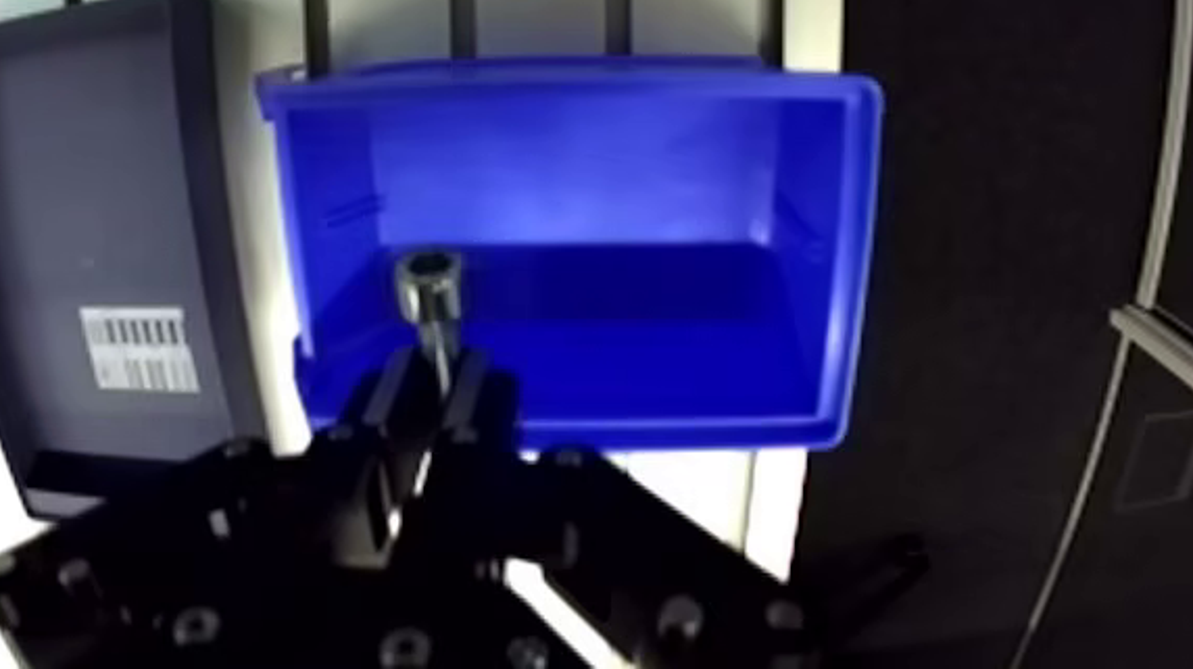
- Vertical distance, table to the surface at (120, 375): 0.0 inches
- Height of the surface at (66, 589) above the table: 7.4 inches
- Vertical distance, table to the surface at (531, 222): 0.0 inches
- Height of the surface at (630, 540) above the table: 6.7 inches
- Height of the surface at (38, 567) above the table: 7.4 inches
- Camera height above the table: 10.3 inches
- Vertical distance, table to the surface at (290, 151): 1.3 inches
